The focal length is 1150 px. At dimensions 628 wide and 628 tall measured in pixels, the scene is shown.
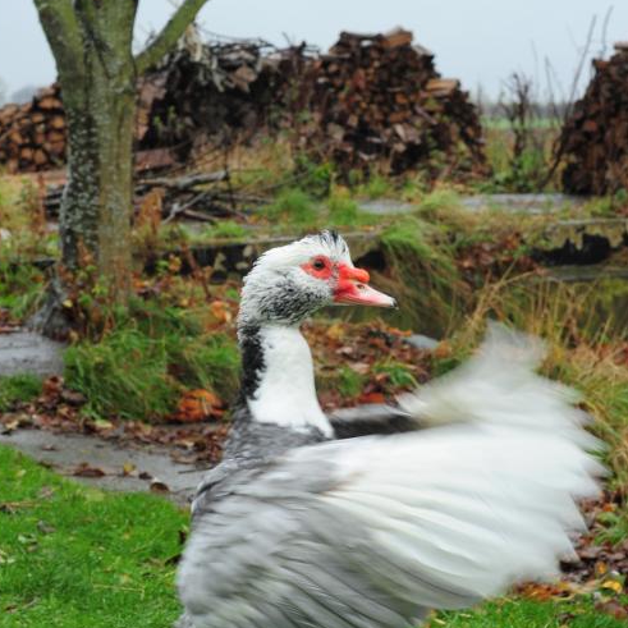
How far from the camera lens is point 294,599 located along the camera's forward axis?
7.32 feet

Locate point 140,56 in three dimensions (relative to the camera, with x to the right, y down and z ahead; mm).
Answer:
(-1175, -1736, 7784)

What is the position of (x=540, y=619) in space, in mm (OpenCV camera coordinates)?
(945, 1275, 4800)

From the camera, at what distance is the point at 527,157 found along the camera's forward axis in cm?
1779

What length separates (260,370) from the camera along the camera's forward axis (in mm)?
3061

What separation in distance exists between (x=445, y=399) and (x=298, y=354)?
466mm

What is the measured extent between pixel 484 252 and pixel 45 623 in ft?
26.5

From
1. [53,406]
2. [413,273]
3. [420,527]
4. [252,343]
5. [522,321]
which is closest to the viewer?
[420,527]

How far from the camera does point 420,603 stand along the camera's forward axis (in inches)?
84.3

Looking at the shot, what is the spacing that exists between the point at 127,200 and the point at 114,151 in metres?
0.38

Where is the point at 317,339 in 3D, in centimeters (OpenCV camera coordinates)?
(3, 19, 868)

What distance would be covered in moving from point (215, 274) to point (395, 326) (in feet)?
5.60

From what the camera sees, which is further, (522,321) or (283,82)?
(283,82)

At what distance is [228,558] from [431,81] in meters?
16.2

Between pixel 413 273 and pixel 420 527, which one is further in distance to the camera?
pixel 413 273

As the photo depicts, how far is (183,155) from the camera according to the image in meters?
15.5

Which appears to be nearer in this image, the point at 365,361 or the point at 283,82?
the point at 365,361

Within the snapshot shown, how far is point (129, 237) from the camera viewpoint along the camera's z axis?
806 centimetres

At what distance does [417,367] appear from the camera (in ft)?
27.7

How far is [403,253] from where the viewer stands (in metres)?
11.2

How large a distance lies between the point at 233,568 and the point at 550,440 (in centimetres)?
67

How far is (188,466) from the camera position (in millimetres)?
6598

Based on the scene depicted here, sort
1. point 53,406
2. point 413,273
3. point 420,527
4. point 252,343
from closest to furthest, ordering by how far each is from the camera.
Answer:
point 420,527 → point 252,343 → point 53,406 → point 413,273
